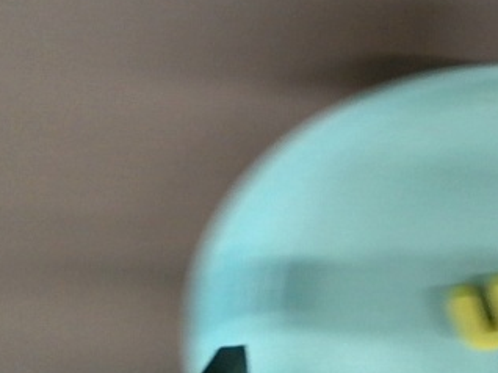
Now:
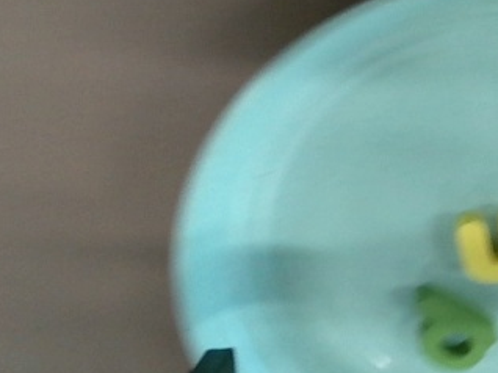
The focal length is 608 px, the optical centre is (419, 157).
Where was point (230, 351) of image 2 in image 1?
on the gripper
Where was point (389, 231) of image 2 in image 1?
[387, 294]
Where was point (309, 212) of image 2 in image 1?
[312, 274]
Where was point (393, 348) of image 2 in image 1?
out of view
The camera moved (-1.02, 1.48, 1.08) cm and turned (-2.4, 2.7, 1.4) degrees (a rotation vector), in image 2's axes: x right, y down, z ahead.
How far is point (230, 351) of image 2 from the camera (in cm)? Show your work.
Match in image 1: it moves with the camera, so can't triangulate
Depth ≈ 15.0 cm
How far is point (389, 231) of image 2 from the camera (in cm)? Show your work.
Match in image 1: (387, 294)
Lens distortion: small
Corrected for the turn = (387, 294) rotated by (2.4, -2.7, -1.4) degrees = (362, 269)
Shift in y = 269 - 231 = 38 px
Pixels from centre = 269 - 157 = 112 px
Depth = (focal length × move down - pixels from centre × move ahead) / shift = (608 × 1.48 - 112 × 1.08) / 38 = (899.84 - 120.96) / 38 = 778.88 / 38 = 20.5 cm
